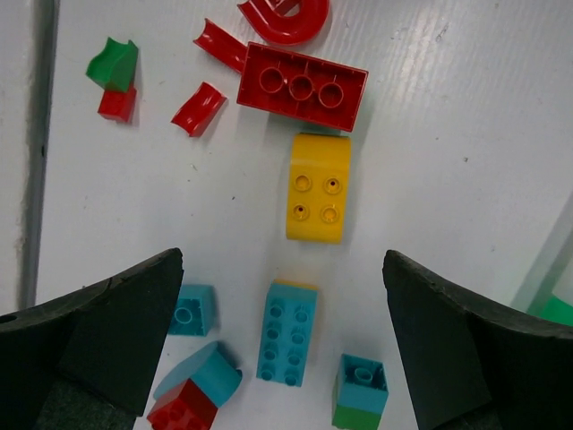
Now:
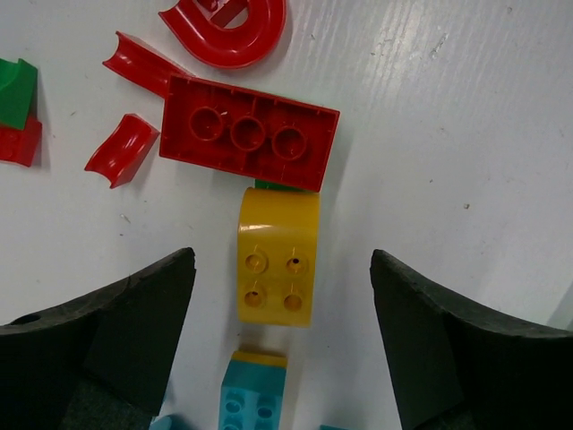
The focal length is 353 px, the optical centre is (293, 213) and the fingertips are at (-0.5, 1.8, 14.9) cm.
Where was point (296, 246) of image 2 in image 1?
[334, 171]
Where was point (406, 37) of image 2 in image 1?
[418, 25]
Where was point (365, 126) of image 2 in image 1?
[386, 93]
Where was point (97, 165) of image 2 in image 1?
[178, 120]
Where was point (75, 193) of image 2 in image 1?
[156, 146]
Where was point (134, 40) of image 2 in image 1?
[216, 24]
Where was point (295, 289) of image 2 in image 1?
[332, 204]
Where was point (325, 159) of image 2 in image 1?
[357, 106]
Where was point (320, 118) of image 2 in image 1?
[353, 77]
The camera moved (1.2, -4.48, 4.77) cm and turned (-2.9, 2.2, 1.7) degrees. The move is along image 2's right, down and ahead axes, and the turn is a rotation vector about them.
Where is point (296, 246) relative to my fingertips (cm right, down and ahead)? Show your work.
Same point in image 1: (334, 171)
Lens distortion: small
With the camera's turn undone = (334, 171) rotated by (2.9, -2.2, -1.7) degrees = (319, 152)
Shift in y = 152 - 246 = -94 px
Pixels from centre = 152 - 213 = -61 px
Depth = (focal length * move down - pixels from centre * move ahead) / shift = (353 * (-4.48) - (-61) * 4.77) / (-94) = (-1581.44 - (-290.97)) / (-94) = -1290.47 / (-94) = 13.7 cm
Right of the camera = (x - centre x) * depth / focal length = (296 - 293) * 13.7 / 353 = 0.1 cm
Down from the camera = (y - centre y) * depth / focal length = (246 - 213) * 13.7 / 353 = 1.3 cm
Offset = (right, down, depth) - fingertips = (0.1, 1.3, 13.7) - (-0.5, 1.8, 14.9) = (0.6, -0.5, -1.2) cm
Would the fingertips close on that exact spot? maybe
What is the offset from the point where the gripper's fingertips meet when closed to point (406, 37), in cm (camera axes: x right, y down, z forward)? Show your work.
Same point in image 1: (418, 25)
Lens distortion: small
With the camera's turn undone = (418, 25) rotated by (2.9, -2.2, -1.7) degrees = (400, 0)
Shift in y = 0 - 37 = -37 px
Pixels from centre = 0 - 213 = -213 px
Depth = (focal length * move down - pixels from centre * move ahead) / shift = (353 * (-4.48) - (-213) * 4.77) / (-37) = (-1581.44 - (-1016.01)) / (-37) = -565.43 / (-37) = 15.3 cm
Right of the camera = (x - centre x) * depth / focal length = (406 - 293) * 15.3 / 353 = 4.9 cm
Down from the camera = (y - centre y) * depth / focal length = (37 - 213) * 15.3 / 353 = -7.6 cm
Offset = (right, down, depth) - fingertips = (4.9, -7.6, 15.3) - (-0.5, 1.8, 14.9) = (5.4, -9.4, 0.4) cm
Would the fingertips close on that exact spot? no
